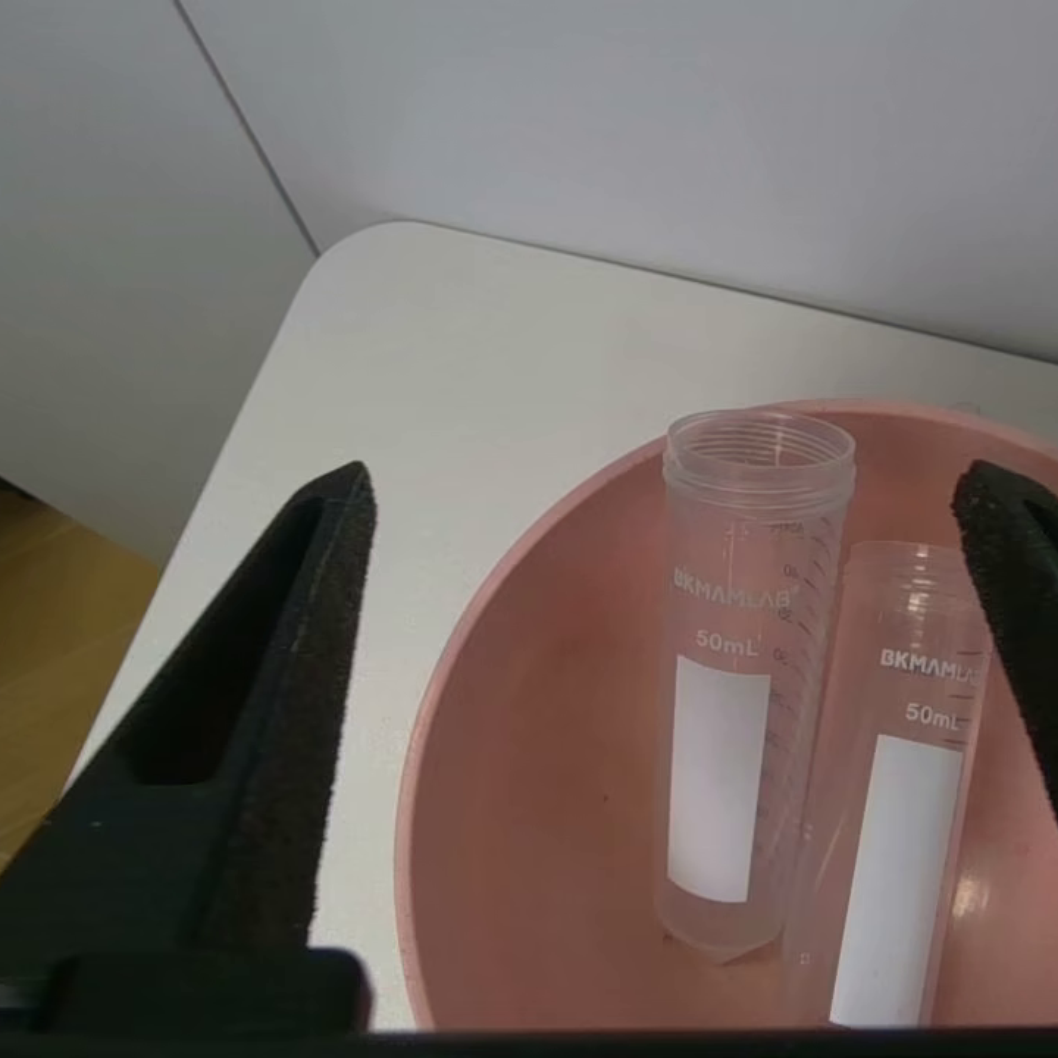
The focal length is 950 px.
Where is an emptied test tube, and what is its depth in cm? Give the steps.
Location: (869, 913)
Edges: (812, 775), (960, 799)
Span in the image = sqrt((960 - 812)^2 + (799 - 775)^2) = 150 px
Real span ≈ 2.7 cm
Depth = focal length * real span / span in the image = 950 * 2.7 / 150 = 17.1 cm
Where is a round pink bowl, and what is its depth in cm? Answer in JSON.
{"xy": [535, 945], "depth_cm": 17.9}
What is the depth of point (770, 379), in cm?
25.9
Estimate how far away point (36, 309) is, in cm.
41.4
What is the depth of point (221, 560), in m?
0.254
